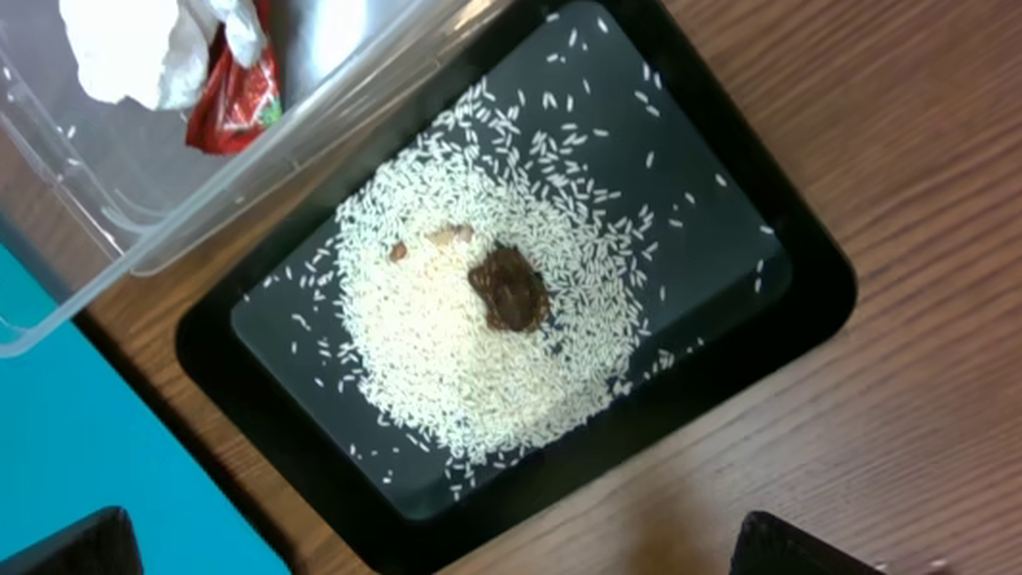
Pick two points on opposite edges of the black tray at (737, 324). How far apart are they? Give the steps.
Physical size ≈ 19.7 cm
Edges: (376, 134), (653, 439)
Apparent size = √((653 - 376)² + (439 - 134)²) = 412 px
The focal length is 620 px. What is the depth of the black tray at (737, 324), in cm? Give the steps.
Distance = focal length · physical size / apparent size = 620 · 19.7 / 412 = 29.6 cm
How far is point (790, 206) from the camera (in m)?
0.263
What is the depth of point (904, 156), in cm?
26.6
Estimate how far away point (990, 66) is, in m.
0.251
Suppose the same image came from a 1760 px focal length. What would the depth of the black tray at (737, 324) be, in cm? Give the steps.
Distance = focal length · physical size / apparent size = 1760 · 19.7 / 412 = 84.2 cm
